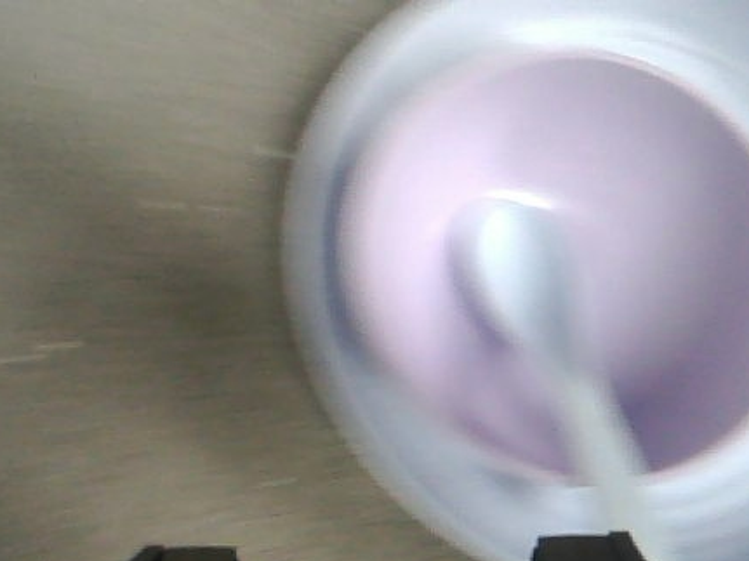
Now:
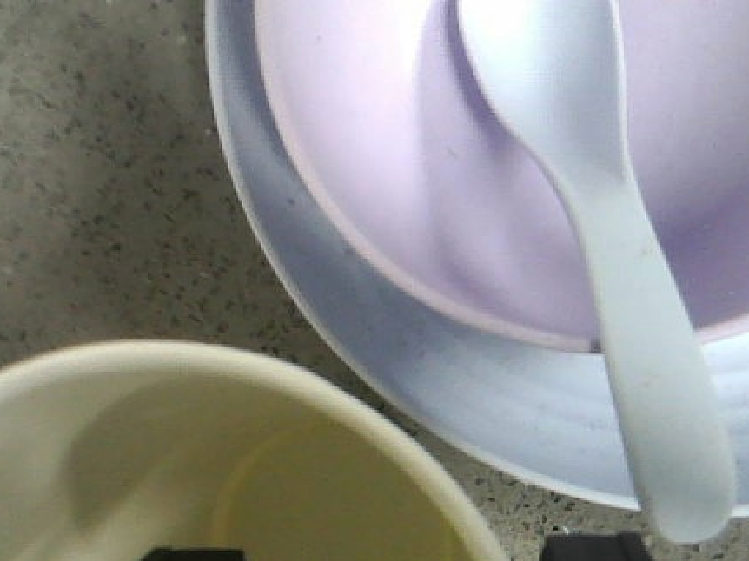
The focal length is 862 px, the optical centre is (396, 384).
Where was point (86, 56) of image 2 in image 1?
[200, 251]
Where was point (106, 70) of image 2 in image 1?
[215, 262]
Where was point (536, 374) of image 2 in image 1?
[528, 503]
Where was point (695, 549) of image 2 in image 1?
out of view
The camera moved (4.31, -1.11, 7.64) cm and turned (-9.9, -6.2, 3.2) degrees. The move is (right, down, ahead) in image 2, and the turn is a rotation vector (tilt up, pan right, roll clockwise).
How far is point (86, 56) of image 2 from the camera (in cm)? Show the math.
Same point in image 1: (200, 251)
Lens distortion: small
Corrected for the turn = (200, 251) rotated by (9.9, 6.2, -3.2) degrees = (279, 106)
Disparity in x = 279 − 86 = 193 px
Pixels from centre = 279 − 396 = -117 px
Depth = (focal length × move right − pixels from centre × move ahead) ÷ disparity = (862 × 4.31 − (-117) × 7.64) ÷ 193 = (3715.22 − (-893.88)) ÷ 193 = 4609.1 ÷ 193 = 23.9 cm
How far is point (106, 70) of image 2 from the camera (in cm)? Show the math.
Same point in image 1: (215, 262)
Lens distortion: small
Corrected for the turn = (215, 262) rotated by (9.9, 6.2, -3.2) degrees = (295, 116)
Disparity in x = 295 − 106 = 189 px
Pixels from centre = 295 − 396 = -101 px
Depth = (focal length × move right − pixels from centre × move ahead) ÷ disparity = (862 × 4.31 − (-101) × 7.64) ÷ 189 = (3715.22 − (-771.64)) ÷ 189 = 4486.86 ÷ 189 = 23.7 cm
